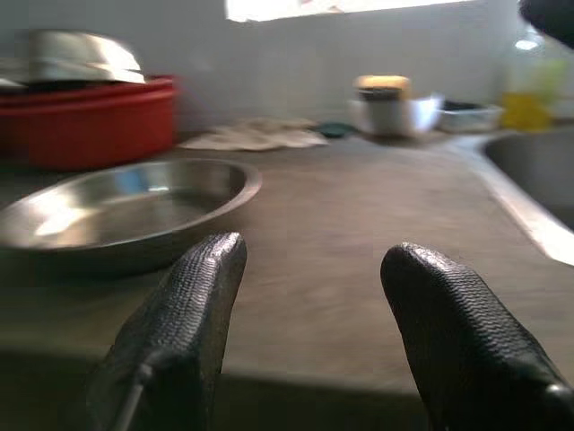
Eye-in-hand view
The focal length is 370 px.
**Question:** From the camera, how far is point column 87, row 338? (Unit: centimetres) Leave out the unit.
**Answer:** 18.3

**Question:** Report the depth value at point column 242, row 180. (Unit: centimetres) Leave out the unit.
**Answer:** 31.3

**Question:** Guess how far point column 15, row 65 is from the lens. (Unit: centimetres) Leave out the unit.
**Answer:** 46.5

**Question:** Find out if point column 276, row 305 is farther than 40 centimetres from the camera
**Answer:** No.

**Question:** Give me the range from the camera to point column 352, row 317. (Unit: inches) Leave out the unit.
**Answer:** 7.3

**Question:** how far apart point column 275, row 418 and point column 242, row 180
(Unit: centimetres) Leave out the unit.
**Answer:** 19.8

